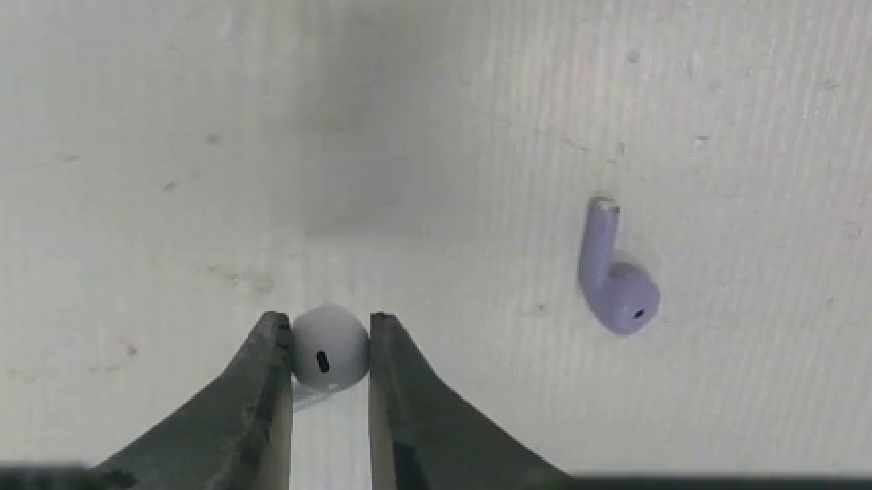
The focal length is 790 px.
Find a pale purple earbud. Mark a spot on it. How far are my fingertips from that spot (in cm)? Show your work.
Where the fingertips would meet: pixel (332, 331), depth: about 14.9 cm
Pale purple earbud: pixel (618, 291), depth: about 19.0 cm
Ahead = object depth - fingertip depth = 19.0 - 14.9 = 4.1 cm
Right of the fingertips: about 6.9 cm
Down from the fingertips: about -0.5 cm
Straight-line distance = sqrt(ahead^2 + right^2 + down^2) = sqrt(4.1^2 + 6.9^2 + (-0.5)^2) = 8.0 cm
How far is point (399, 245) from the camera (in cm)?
19.9
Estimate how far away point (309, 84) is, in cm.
18.9
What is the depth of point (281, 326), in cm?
13.7
